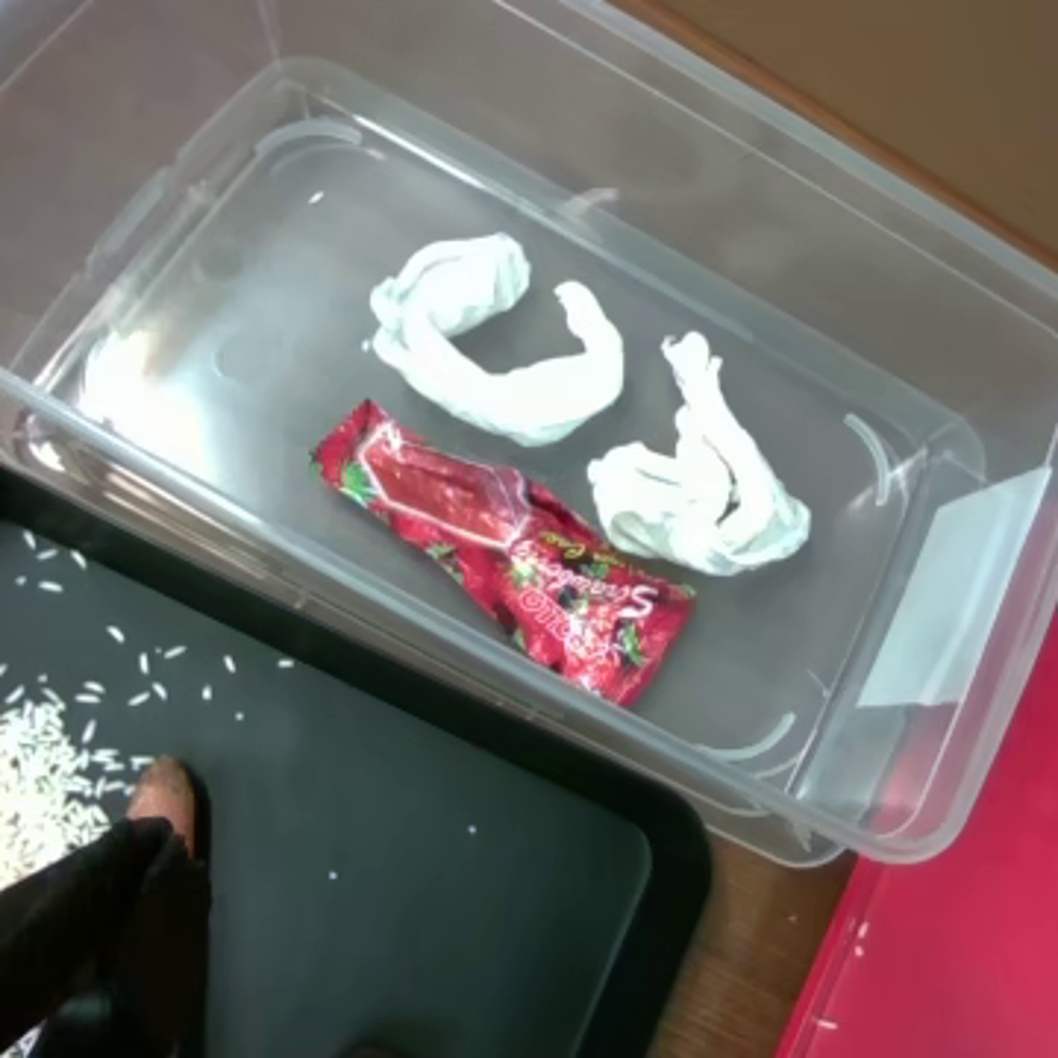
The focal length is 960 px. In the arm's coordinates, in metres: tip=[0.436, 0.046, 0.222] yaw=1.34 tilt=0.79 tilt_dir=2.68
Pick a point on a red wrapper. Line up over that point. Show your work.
Red wrapper: pixel (595, 615)
Spot straight below the gripper: (495, 846)
Error right in the image ~ 0.028 m
Error up in the image ~ 0.074 m
Image right, in the arm's axes = (cos(yaw), sin(yaw)) = (cos(1.34), sin(1.34)) = (0.229, 0.973)
Image up, in the arm's axes = (-sin(yaw), cos(yaw)) = (-0.973, 0.229)
Move = error right * image right + error up * image up = 0.028 * (0.229, 0.973) + 0.074 * (-0.973, 0.229) = (-0.066, 0.044) m
New position = tip + move = (0.436, 0.046) + (-0.066, 0.044) = (0.370, 0.090) m
Distance to move = sqrt((-0.066)**2 + 0.044**2) = 0.079 m
Lined up before the move (within 0.02 m)? 0.079 >= 0.02, so no
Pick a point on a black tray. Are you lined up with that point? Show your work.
Black tray: pixel (465, 871)
Spot straight below the gripper: (495, 846)
Error right in the image ~ -0.010 m
Error up in the image ~ -0.007 m
Image right, in the arm's axes = (cos(yaw), sin(yaw)) = (cos(1.34), sin(1.34)) = (0.229, 0.973)
Image up, in the arm's axes = (-sin(yaw), cos(yaw)) = (-0.973, 0.229)
Move = error right * image right + error up * image up = -0.010 * (0.229, 0.973) + (-0.007) * (-0.973, 0.229) = (0.005, -0.011) m
New position = tip + move = (0.436, 0.046) + (0.005, -0.011) = (0.441, 0.035) m
Distance to move = sqrt(0.005**2 + (-0.011)**2) = 0.012 m
Lined up (within 0.02 m)? 0.012 < 0.02, so yes
